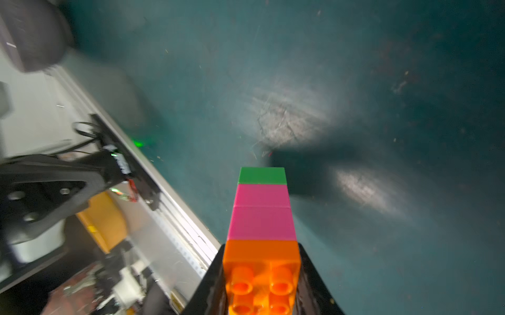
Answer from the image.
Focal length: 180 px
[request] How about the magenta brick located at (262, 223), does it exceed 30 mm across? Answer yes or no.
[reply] no
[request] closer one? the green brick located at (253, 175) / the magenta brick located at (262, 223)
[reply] magenta brick
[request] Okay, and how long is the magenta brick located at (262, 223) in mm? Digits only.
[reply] 30
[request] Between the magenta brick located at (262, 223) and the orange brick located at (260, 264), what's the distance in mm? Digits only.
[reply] 17
